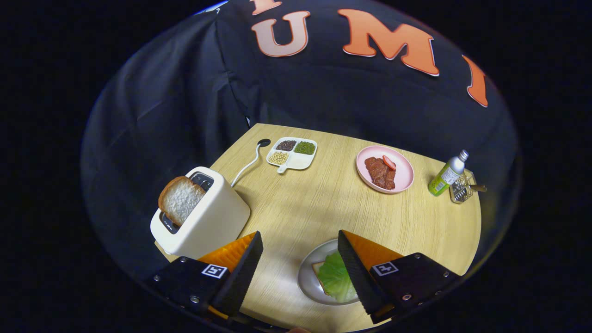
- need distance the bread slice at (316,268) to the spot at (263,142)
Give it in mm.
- Approximately 537 mm.
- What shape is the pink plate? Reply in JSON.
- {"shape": "round"}
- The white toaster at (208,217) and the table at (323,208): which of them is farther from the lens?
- The table.
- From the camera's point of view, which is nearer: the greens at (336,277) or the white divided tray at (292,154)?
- The greens.
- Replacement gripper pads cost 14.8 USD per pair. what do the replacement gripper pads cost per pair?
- They cost 14.8 USD per pair.
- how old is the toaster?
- Can't tell the toaster's age from a photo.
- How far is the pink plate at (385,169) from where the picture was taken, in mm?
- Approximately 396 mm.
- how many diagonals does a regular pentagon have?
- A regular pentagon has 5 diagonals.
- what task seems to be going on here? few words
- Making a sandwich
